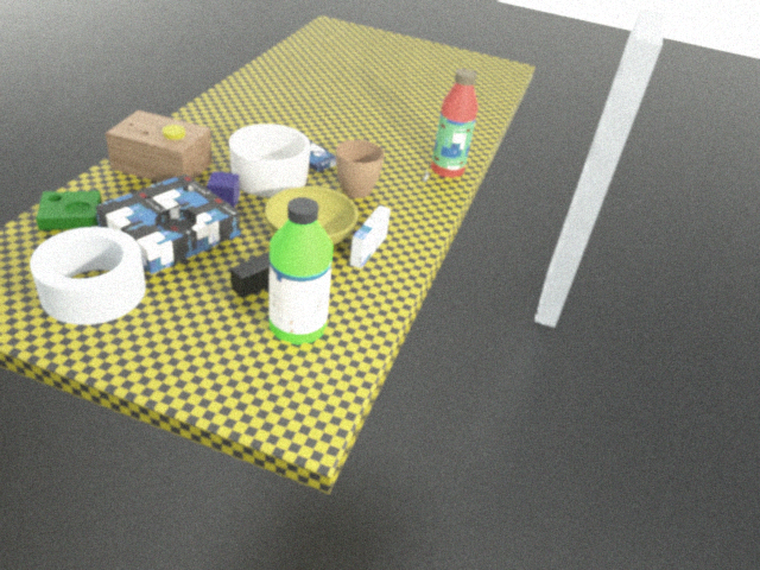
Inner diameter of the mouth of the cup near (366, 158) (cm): 6.5
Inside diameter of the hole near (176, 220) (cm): 5.0
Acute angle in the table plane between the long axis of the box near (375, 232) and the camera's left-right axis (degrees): 66
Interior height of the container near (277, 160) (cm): 4.8
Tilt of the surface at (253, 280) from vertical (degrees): 1
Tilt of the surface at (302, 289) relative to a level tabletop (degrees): 90
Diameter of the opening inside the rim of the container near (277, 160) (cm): 10.2
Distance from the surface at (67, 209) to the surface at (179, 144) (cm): 16.9
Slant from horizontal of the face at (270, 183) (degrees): 87
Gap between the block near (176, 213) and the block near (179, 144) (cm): 1.9
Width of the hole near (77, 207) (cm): 3.0
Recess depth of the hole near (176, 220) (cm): 1.5
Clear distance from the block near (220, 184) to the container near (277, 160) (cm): 1.2
